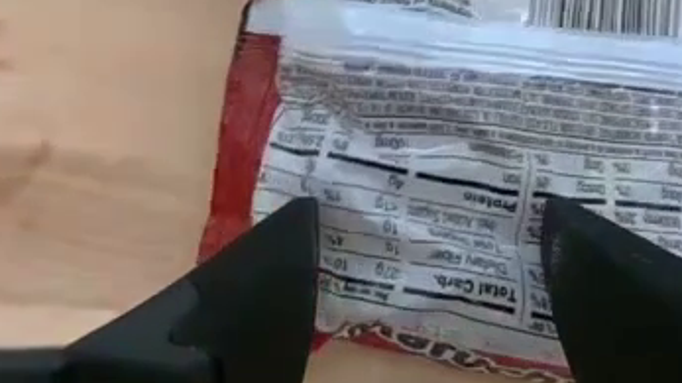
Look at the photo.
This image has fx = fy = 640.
TCP delta to the red packet at (570,97) (inches) = right 0.9, up 0.8, forward 0.3
